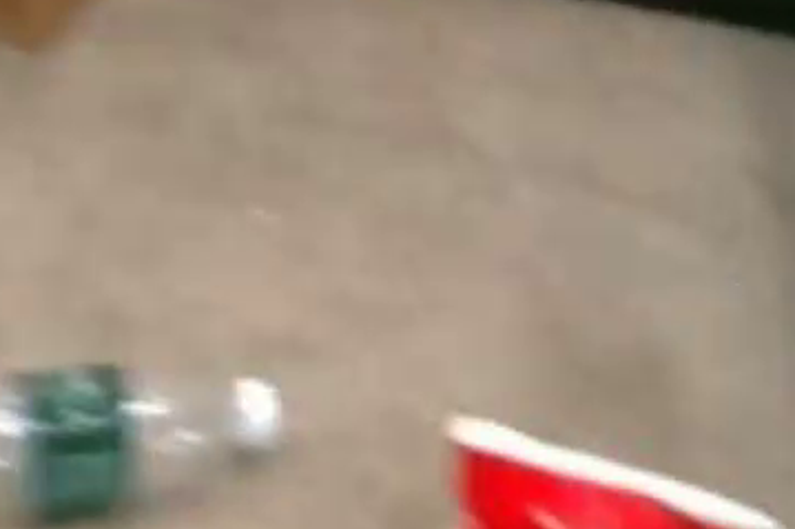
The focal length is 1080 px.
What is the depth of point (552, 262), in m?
0.838
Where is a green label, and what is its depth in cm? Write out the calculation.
Position in the image: (78, 465)
Opposite edges: (27, 445), (129, 441)
Apparent size = √((129 − 27)² + (445 − 441)²) = 102 px
Actual size ≈ 5.5 cm
Depth = focal length × actual size / apparent size = 1080 × 5.5 / 102 = 58.2 cm
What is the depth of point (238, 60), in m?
1.033
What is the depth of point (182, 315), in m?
0.758
